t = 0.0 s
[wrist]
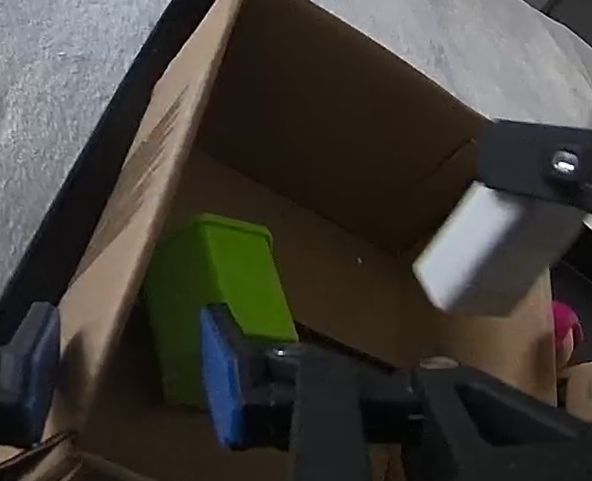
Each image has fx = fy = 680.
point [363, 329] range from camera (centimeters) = 30.8
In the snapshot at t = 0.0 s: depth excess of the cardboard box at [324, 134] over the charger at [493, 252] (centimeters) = 14.6
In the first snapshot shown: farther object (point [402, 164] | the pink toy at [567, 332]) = pink toy at [567, 332]
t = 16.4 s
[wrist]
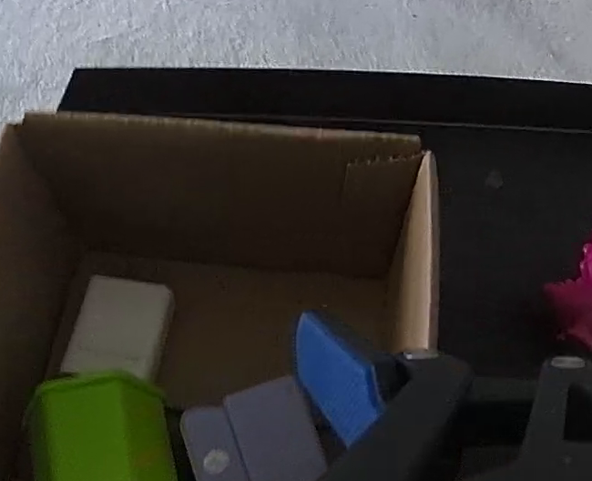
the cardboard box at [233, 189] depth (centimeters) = 24.8
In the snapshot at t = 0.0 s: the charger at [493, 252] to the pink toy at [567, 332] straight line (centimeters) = 24.8
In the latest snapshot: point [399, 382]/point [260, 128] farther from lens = point [260, 128]
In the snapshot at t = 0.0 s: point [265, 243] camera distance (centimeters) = 24.0
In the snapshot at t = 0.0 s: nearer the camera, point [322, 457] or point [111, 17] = point [322, 457]
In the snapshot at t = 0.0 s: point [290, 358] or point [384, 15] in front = point [290, 358]
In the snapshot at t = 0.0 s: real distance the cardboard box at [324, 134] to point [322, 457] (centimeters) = 23.0
